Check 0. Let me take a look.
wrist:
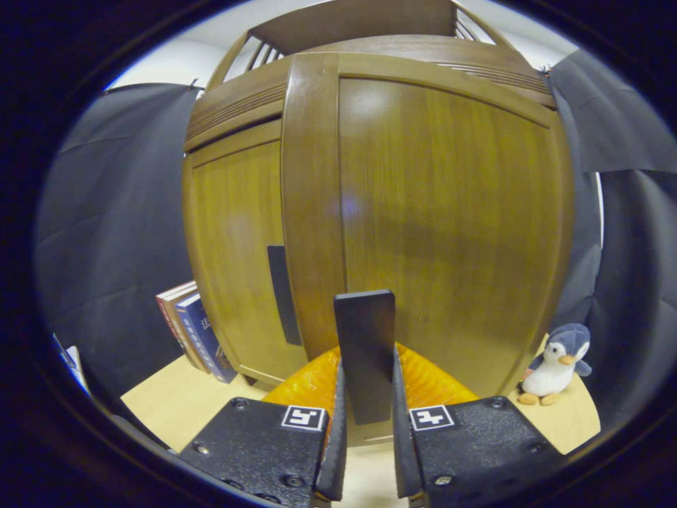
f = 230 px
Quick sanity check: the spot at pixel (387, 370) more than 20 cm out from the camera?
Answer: no
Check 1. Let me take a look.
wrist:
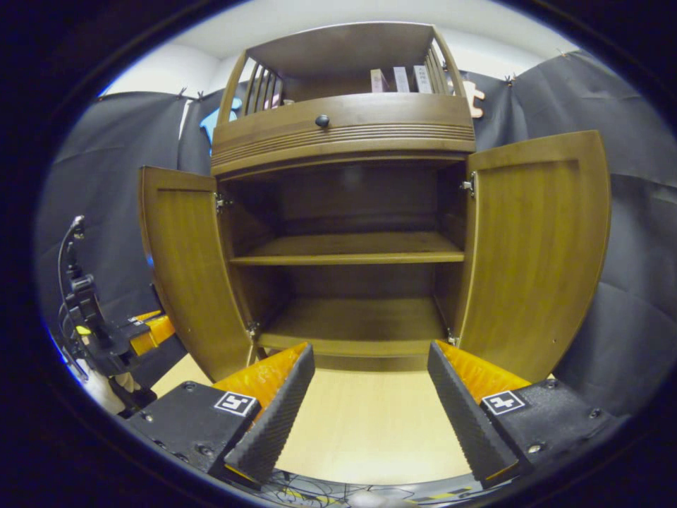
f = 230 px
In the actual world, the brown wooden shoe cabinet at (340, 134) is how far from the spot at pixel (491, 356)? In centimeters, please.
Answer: About 52.9 cm, straight-line.
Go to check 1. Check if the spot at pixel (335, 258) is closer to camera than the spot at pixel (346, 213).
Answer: yes
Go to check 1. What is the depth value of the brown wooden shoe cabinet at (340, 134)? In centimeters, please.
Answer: Estimated at 36.0 cm.
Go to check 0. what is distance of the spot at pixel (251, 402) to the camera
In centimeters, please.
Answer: The camera is 6.5 cm from the spot at pixel (251, 402).
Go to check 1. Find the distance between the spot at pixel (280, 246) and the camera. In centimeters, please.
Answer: I'd estimate 60.1 cm.
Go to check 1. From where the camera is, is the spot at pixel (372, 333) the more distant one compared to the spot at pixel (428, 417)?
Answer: yes
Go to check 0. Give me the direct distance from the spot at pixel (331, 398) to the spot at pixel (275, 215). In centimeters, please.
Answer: That's roughly 23.4 cm.
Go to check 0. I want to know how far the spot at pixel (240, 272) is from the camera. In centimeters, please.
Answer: I'd say 31.2 cm.
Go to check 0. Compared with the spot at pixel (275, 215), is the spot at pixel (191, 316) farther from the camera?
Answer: yes
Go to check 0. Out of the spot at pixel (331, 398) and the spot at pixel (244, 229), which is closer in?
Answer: The spot at pixel (331, 398), by the look of it.
